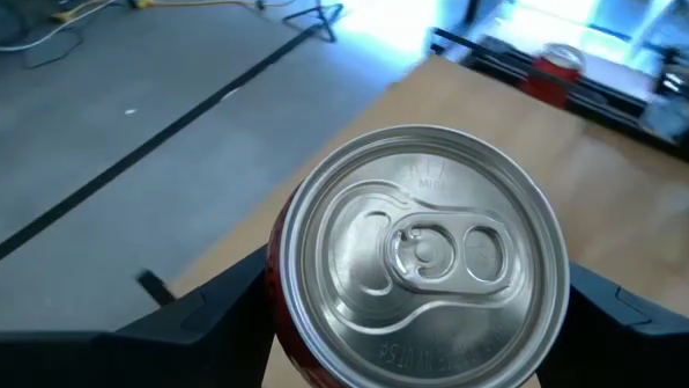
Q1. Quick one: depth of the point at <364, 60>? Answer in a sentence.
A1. Along the camera's viewing axis, the point at <364, 60> is 202.4 cm out.

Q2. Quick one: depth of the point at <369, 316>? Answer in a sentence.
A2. Along the camera's viewing axis, the point at <369, 316> is 7.1 cm out.

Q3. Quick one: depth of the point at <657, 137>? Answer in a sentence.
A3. Along the camera's viewing axis, the point at <657, 137> is 55.0 cm out.

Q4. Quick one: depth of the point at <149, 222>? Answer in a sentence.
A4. Along the camera's viewing axis, the point at <149, 222> is 145.8 cm out.

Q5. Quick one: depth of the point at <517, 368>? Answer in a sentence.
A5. Along the camera's viewing axis, the point at <517, 368> is 6.7 cm out.

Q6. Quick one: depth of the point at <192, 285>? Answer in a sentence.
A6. Along the camera's viewing axis, the point at <192, 285> is 30.9 cm out.

